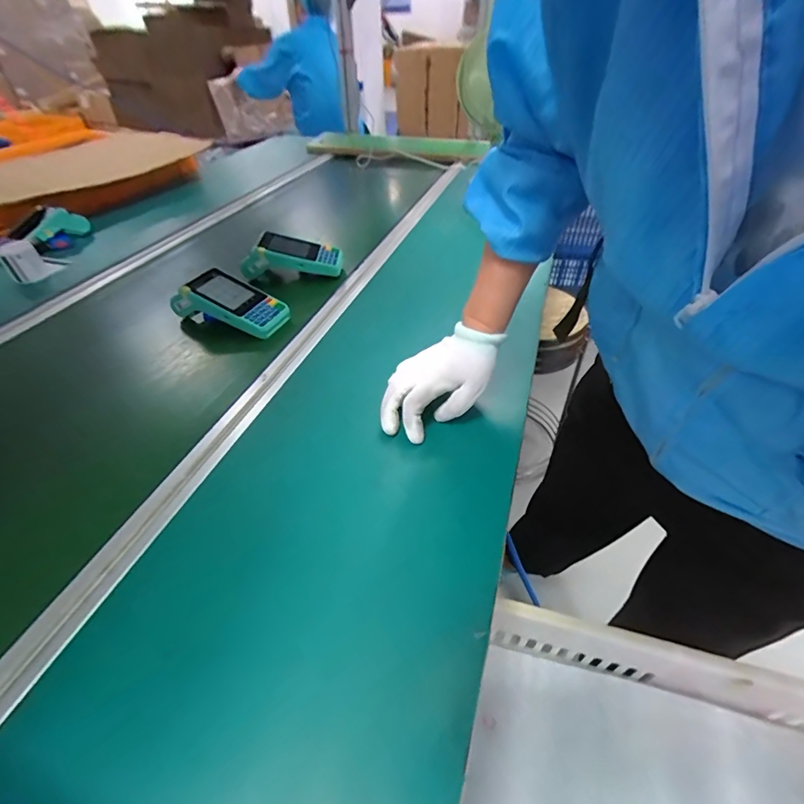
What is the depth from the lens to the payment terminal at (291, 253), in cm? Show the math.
Opposite edges: (241, 262), (343, 258)
Real size parallel to the image plane ~ 18.2 cm
Size in the image = sqrt((343 - 241)**2 + (262 - 258)**2) = 102 px
Focal length ~ 420 px
Depth = focal length * real size / size in the image = 420 * 18.2 / 102 = 74.9 cm
